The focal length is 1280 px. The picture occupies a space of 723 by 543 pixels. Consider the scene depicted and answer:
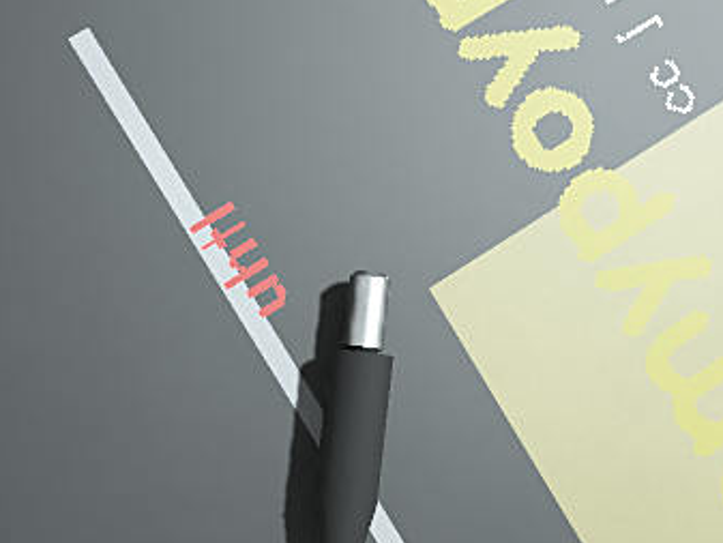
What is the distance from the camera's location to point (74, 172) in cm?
16.9

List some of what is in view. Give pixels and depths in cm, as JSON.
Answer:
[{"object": "plug", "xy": [355, 421], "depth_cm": 16.7}]

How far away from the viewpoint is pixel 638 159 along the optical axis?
19.0 cm

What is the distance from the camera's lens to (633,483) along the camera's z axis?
185 mm

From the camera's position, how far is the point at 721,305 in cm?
19.1

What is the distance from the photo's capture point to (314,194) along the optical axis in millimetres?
177

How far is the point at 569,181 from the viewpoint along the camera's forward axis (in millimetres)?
187

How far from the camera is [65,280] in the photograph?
0.167 meters

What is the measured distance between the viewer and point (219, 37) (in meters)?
0.176
